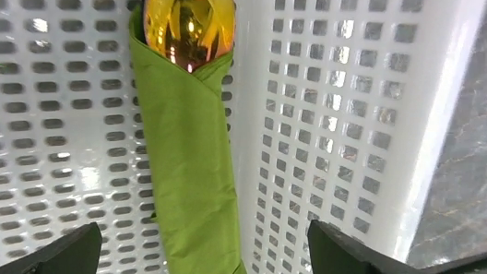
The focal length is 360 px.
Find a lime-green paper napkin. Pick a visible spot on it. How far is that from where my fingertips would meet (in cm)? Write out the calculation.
Where the fingertips would meet: pixel (204, 230), depth ≈ 14.9 cm
Lime-green paper napkin: pixel (183, 113), depth ≈ 19.1 cm
Ahead = object depth − fingertip depth = 19.1 − 14.9 = 4.2 cm
Right of the fingertips ≈ -1.2 cm
Down from the fingertips ≈ -5.6 cm
Straight-line distance = √(ahead² + right² + down²) = √(4.2² + (-1.2)² + (-5.6)²) = 7.1 cm
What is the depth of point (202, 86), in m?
0.186
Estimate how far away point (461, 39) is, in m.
0.123
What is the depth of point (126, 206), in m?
0.225
